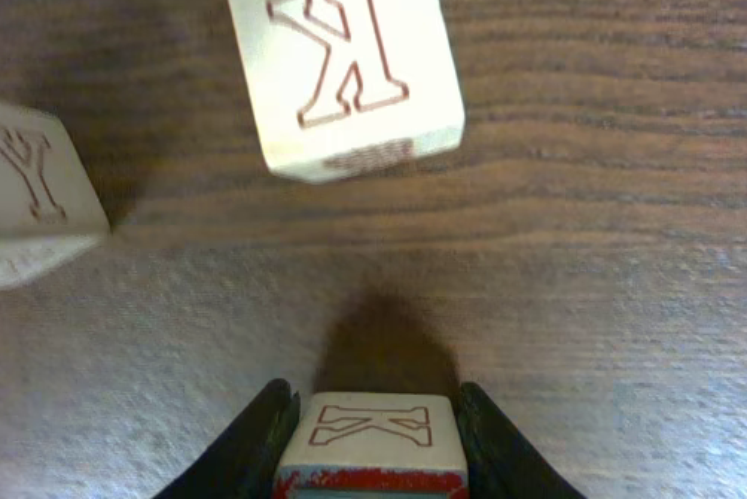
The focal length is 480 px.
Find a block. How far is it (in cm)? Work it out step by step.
Position in the image: (337, 21)
Opposite edges: (247, 84), (447, 40)
Apparent span = √((447 - 247)² + (84 - 40)²) = 205 px
Actual span ≈ 3.0 cm
Distance = focal length · actual span / apparent span = 480 · 3.0 / 205 = 7.0 cm
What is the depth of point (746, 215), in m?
0.091
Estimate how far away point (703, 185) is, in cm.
9.2
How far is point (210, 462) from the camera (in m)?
0.062
